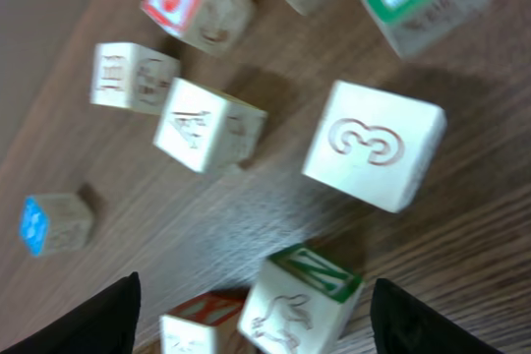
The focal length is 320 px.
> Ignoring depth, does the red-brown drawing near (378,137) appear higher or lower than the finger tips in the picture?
higher
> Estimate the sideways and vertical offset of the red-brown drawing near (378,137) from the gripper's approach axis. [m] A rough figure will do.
right 0.03, then up 0.04
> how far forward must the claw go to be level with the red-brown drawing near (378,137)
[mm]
16
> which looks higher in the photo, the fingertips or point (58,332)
the fingertips
